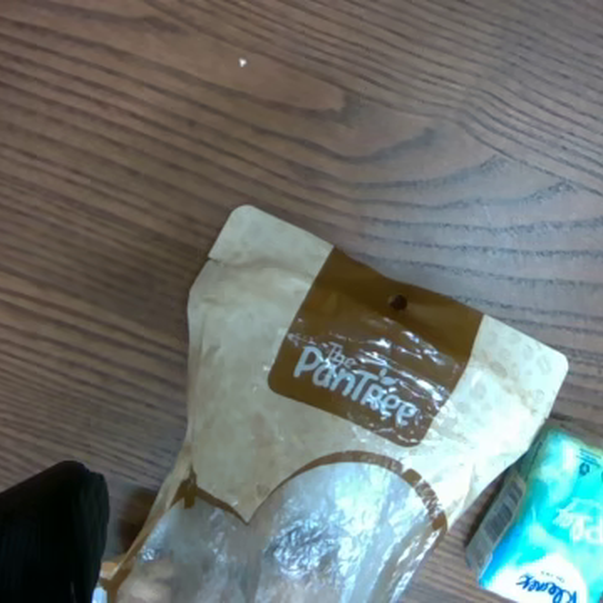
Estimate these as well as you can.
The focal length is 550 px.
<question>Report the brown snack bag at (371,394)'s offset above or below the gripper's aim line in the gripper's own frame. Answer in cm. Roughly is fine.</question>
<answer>down 6</answer>
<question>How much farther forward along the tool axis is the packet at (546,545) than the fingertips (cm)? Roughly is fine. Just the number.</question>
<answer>9</answer>
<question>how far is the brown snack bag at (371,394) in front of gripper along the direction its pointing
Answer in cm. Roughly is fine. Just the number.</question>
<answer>11</answer>
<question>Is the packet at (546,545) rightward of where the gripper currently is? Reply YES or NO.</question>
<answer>YES</answer>
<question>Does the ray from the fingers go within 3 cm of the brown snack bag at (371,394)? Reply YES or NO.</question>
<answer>NO</answer>
